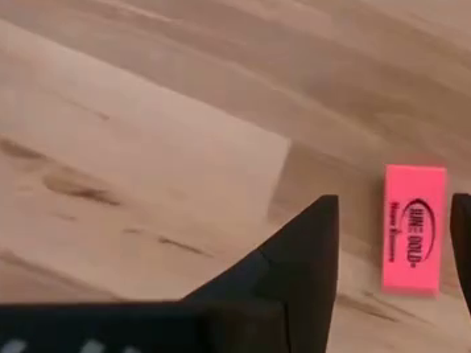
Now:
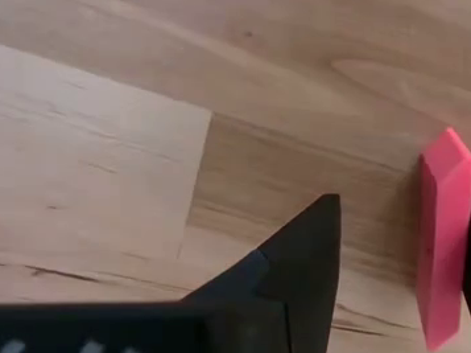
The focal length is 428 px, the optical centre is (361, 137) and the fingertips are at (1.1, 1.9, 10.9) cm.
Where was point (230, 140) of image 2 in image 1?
[301, 161]
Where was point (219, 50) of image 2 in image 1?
[300, 100]
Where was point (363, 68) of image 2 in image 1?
[394, 118]
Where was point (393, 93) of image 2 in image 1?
[414, 137]
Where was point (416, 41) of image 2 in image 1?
[431, 102]
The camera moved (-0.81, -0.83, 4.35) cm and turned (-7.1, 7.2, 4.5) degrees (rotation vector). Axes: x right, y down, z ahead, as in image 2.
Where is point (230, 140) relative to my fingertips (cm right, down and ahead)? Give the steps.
Match in image 1: (301, 161)
Lens distortion: small
With the camera's turn undone = (301, 161) rotated by (7.1, -7.2, -4.5) degrees = (245, 115)
Disparity in y = 115 − 140 = -25 px
Pixels from centre = 115 − 137 = -22 px
Depth = (focal length × move down − pixels from centre × move ahead) / disparity = (428 × (-0.83) − (-22) × 4.35) / (-25) = (-355.24 − (-95.7)) / (-25) = -259.54 / (-25) = 10.4 cm
Right of the camera = (x − centre x) × depth / focal length = (230 − 361) × 10.4 / 428 = -3.2 cm
Down from the camera = (y − centre y) × depth / focal length = (140 − 137) × 10.4 / 428 = 0.1 cm
Offset = (right, down, depth) − fingertips = (-3.2, 0.1, 10.4) − (1.1, 1.9, 10.9) = (-4.3, -1.8, -0.5) cm
Would the fingertips close on that exact spot? no
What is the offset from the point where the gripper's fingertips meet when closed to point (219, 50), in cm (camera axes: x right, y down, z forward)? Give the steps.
Match in image 1: (300, 100)
Lens distortion: small, but the parallax is too slight for a reliable depth
Depth ≈ 9.0 cm
Right of the camera = (x − centre x) × depth / focal length = (219 − 361) × 9.0 / 428 = -3.0 cm
Down from the camera = (y − centre y) × depth / focal length = (50 − 137) × 9.0 / 428 = -1.8 cm
Offset = (right, down, depth) − fingertips = (-3.0, -1.8, 9.0) − (1.1, 1.9, 10.9) = (-4.1, -3.7, -1.9) cm
Would the fingertips close on that exact spot? no
